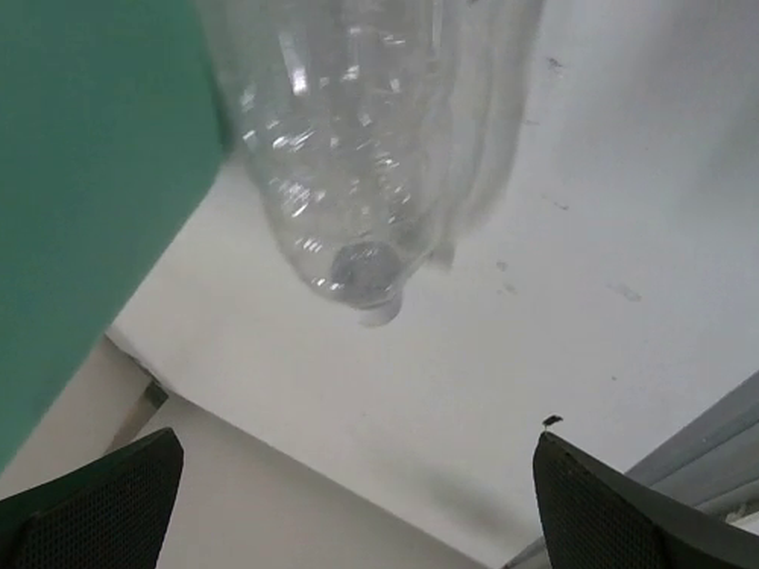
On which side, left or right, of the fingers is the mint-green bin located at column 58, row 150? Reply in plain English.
Left, I think.
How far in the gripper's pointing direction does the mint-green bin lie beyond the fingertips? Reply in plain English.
Around 79 millimeters forward.
